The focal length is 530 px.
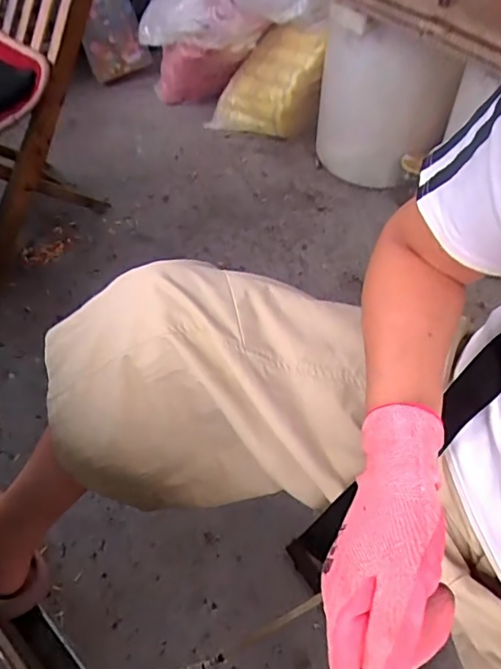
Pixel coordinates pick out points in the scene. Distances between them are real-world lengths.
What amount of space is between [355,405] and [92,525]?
582 millimetres

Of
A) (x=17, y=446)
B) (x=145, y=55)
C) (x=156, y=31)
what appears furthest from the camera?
(x=145, y=55)

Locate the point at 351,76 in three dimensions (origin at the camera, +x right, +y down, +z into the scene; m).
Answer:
(0.217, -0.555, 1.150)

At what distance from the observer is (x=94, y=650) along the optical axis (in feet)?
2.513

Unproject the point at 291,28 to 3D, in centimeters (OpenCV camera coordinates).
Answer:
(10.2, -75.4, 131.6)

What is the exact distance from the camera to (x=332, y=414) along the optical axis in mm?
473

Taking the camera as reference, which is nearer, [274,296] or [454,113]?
[274,296]

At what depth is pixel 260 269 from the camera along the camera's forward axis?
4.093ft

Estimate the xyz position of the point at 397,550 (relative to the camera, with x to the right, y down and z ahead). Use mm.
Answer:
(73, 106, 263)

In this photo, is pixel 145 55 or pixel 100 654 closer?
pixel 100 654

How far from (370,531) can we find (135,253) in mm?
1085

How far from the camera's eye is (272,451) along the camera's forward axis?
0.507 m

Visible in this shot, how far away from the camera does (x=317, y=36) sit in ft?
4.304

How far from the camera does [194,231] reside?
1.269 meters

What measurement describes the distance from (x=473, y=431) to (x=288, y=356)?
6.64 inches

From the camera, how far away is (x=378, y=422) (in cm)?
31.7

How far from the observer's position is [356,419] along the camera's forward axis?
0.473 meters

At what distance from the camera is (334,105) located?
1.268 meters

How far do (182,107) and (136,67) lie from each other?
182 mm

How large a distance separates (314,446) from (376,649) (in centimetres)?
21.5

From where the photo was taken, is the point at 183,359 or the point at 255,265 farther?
the point at 255,265

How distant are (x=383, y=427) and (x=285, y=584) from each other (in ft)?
2.065

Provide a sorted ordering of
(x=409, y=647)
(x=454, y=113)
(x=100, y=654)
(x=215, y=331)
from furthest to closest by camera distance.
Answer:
(x=454, y=113), (x=100, y=654), (x=215, y=331), (x=409, y=647)
